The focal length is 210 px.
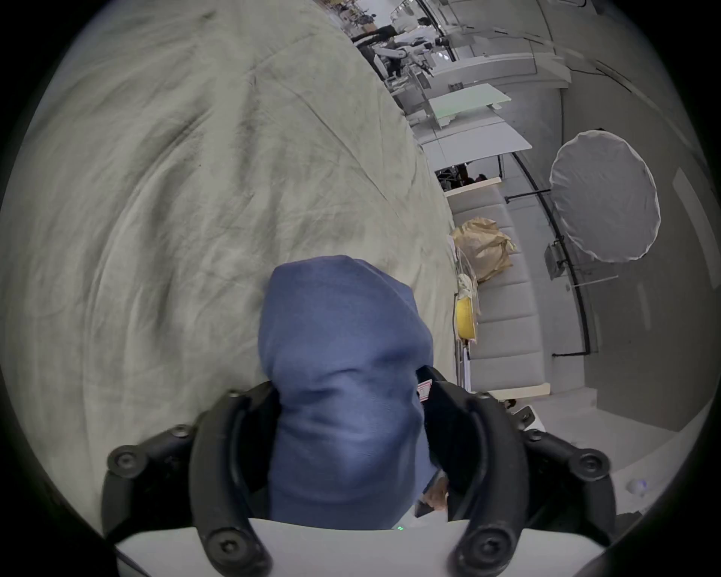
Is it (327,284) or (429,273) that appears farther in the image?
(429,273)

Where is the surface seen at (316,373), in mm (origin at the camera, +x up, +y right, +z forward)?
(-35, -19, 83)

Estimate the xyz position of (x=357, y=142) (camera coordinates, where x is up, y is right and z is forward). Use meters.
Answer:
(0.171, -0.004, 0.213)

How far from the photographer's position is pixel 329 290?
0.302 ft

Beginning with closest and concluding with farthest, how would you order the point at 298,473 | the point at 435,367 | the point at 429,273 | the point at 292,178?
the point at 298,473 < the point at 292,178 < the point at 435,367 < the point at 429,273

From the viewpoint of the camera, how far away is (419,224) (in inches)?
15.51

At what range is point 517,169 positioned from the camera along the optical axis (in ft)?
20.197

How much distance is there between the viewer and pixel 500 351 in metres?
0.790

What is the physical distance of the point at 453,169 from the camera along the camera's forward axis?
322.3cm

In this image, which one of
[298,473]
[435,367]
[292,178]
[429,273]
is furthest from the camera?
[429,273]

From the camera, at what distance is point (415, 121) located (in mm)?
3108

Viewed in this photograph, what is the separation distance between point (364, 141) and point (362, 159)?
1.70 inches

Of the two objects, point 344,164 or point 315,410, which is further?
point 344,164

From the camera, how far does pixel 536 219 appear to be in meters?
5.527

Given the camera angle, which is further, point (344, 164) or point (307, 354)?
point (344, 164)

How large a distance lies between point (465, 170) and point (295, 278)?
4198 millimetres

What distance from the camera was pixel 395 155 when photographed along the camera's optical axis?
35.6 cm

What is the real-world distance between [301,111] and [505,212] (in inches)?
47.36

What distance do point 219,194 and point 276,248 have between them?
0.038 metres

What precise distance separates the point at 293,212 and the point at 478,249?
873 millimetres

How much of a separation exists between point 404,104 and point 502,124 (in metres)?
2.487

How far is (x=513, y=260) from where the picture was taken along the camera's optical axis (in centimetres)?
86.5

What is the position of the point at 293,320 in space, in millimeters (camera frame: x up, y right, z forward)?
(-13, -29, 89)
